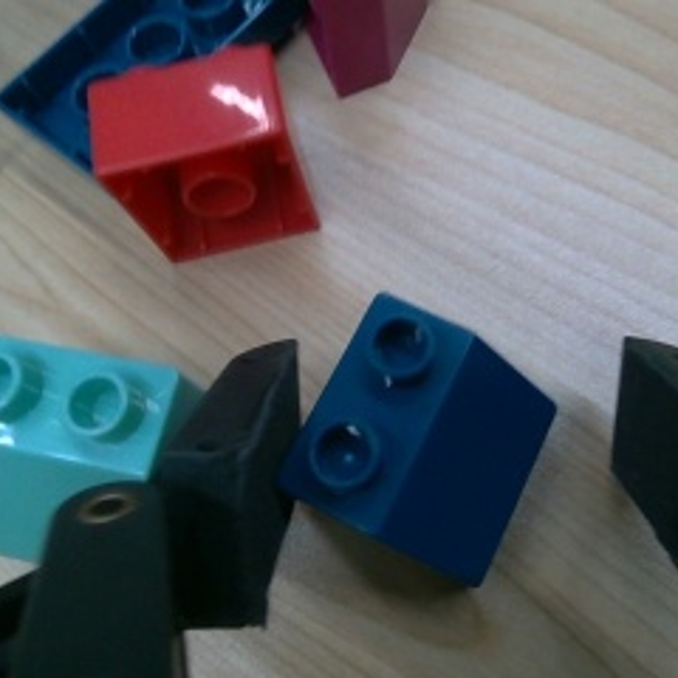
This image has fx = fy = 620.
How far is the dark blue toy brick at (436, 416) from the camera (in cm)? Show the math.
Actual size ≈ 3.2 cm
Edges: (376, 535), (476, 339)
Size in pixels = √((476 - 376)² + (535 - 339)²) = 220 px
Distance from the camera = focal length · actual size / size in pixels = 620 · 3.2 / 220 = 9.0 cm
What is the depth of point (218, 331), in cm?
12.1
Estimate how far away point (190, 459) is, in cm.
6.4
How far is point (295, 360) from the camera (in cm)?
8.9
